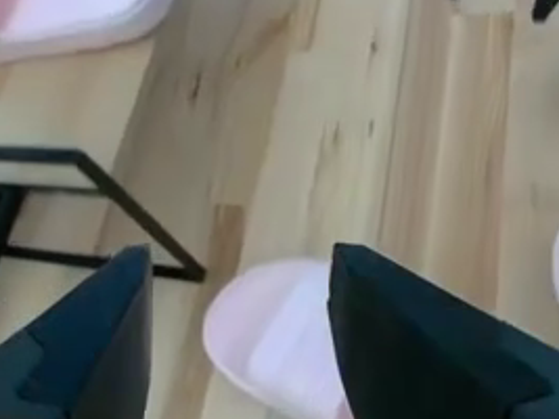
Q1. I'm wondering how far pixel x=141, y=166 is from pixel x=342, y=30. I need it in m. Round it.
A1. The distance is about 0.21m.

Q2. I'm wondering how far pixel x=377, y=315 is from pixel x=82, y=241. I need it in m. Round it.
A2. The distance is about 0.51m.

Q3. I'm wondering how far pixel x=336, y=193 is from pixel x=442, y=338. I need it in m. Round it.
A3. The distance is about 0.44m.

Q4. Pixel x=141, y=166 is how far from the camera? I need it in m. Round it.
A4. Close to 0.58m.

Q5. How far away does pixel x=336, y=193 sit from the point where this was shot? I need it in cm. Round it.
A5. Somewhere near 51cm.

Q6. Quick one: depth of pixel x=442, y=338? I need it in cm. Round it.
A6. Around 8cm.

